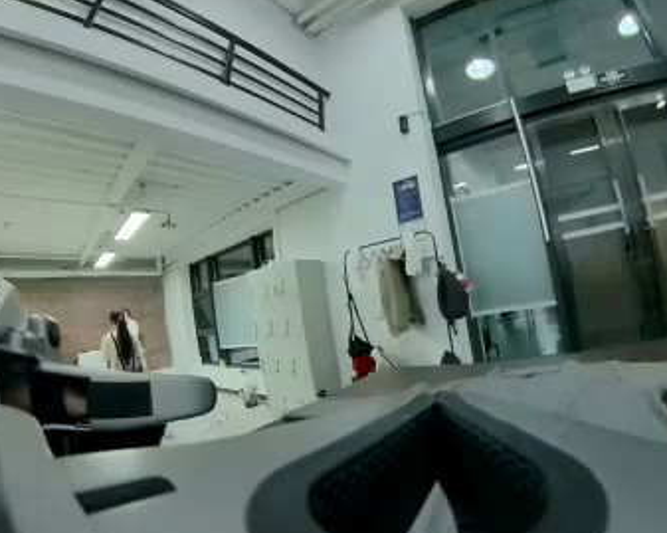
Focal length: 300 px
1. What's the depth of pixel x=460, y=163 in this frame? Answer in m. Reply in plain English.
Estimated at 2.81m.
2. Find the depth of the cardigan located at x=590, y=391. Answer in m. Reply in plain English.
Estimated at 0.42m.
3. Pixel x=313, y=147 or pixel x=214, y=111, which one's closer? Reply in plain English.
That would be pixel x=214, y=111.
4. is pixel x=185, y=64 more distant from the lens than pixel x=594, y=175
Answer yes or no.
yes
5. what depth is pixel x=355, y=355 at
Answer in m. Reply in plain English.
That's 2.95m.
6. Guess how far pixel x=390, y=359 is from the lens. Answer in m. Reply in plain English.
2.74m.
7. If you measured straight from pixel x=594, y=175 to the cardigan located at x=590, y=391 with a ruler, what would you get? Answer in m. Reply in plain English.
Just about 2.51m.
